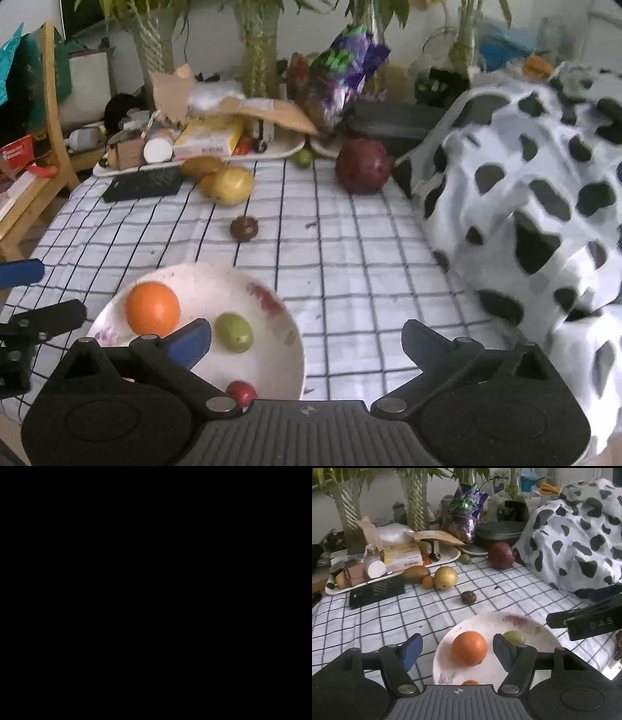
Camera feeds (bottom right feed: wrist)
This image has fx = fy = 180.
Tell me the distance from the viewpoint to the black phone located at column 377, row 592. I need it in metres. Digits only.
0.381

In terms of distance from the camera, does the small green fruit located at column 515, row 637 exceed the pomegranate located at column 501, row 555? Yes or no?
no

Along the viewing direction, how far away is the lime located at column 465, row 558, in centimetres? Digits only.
49.9

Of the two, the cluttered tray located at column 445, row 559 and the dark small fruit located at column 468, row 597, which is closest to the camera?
dark small fruit

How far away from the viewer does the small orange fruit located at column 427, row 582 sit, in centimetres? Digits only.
40.0

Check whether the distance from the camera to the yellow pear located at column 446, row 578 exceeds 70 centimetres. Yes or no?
no

